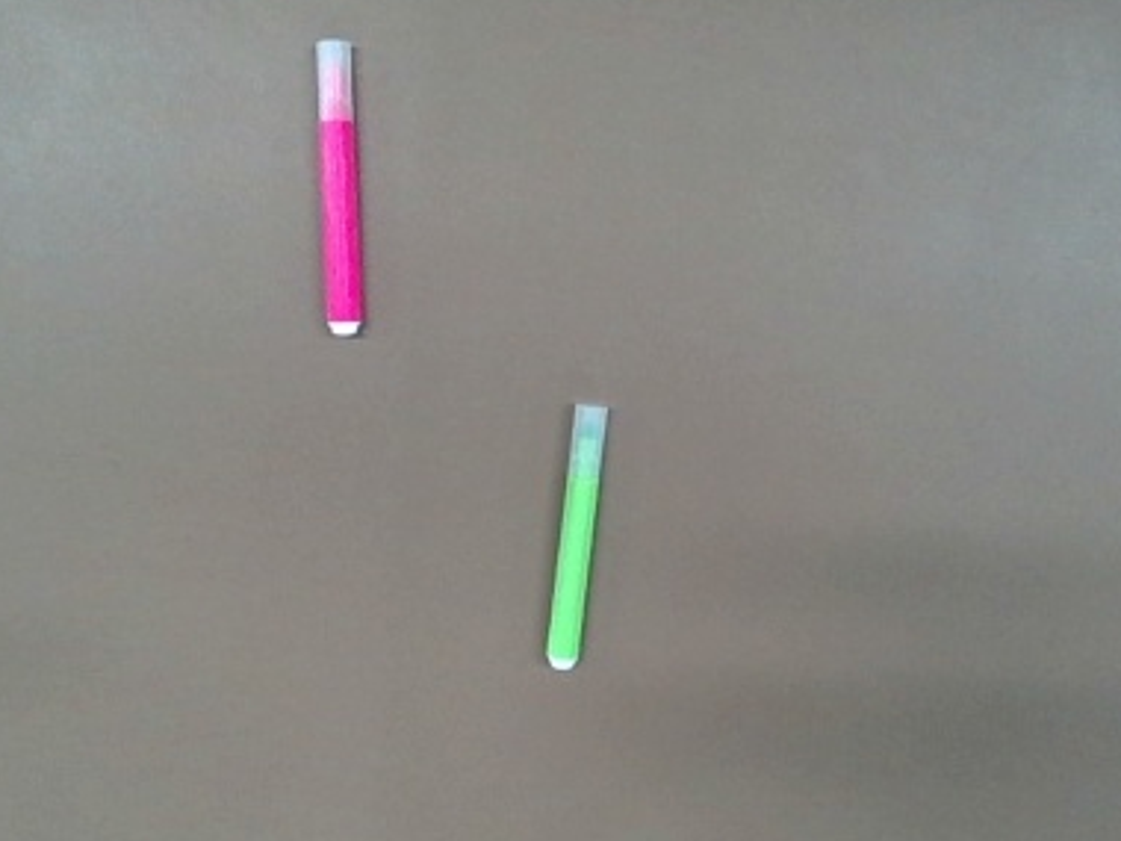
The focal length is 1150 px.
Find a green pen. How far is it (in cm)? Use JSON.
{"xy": [573, 535], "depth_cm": 56.1}
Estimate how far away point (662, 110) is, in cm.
53.1
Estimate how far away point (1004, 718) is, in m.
0.58
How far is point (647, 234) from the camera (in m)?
0.54
